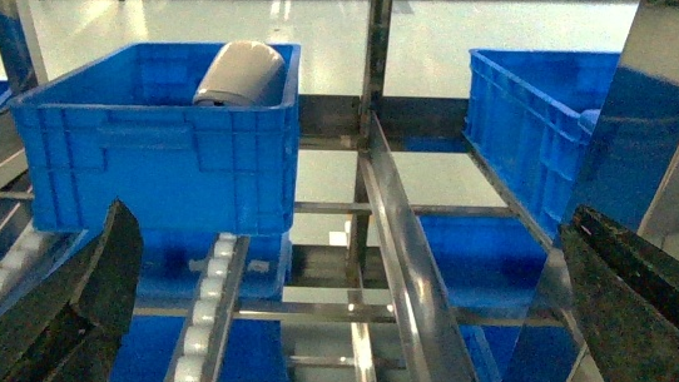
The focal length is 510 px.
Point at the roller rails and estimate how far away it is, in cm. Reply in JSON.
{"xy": [206, 321], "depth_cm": 48.2}
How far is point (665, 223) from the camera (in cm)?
17.0
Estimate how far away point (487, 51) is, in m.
0.95
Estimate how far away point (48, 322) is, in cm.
7.1
